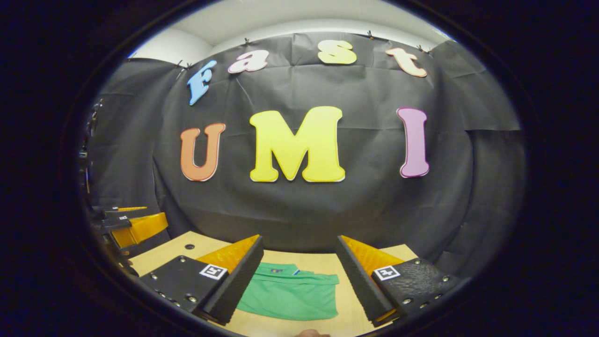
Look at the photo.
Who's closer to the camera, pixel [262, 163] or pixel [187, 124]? pixel [262, 163]
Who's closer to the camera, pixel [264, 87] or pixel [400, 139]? pixel [400, 139]
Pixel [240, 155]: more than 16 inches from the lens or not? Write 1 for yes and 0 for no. 1
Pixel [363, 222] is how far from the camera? 21.2 inches
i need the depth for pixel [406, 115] 19.1 inches
